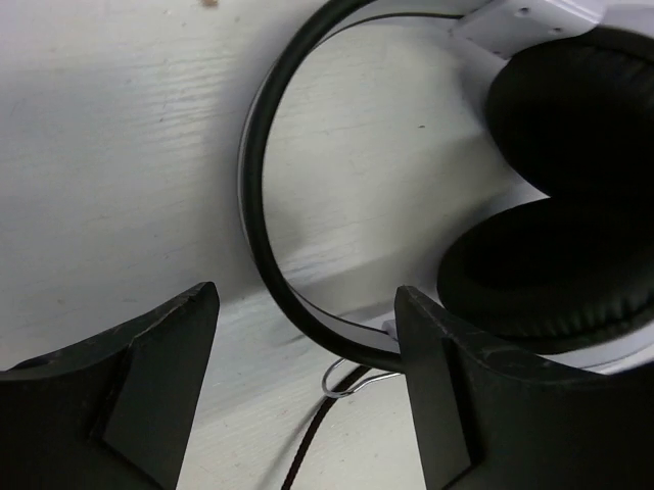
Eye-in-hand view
Estimate the depth separation of the headphones located at x=552, y=276 relative to point x=400, y=338. (in cm) A rough figure will do. Leave out the unit.
3
Distance of point x=235, y=371 relative to the headphones located at x=552, y=276? (in cm) A rough figure will do. Leave out the unit.
14
Can you tell if point x=235, y=371 is more than 10 cm away from the camera? (Y/N)
Y
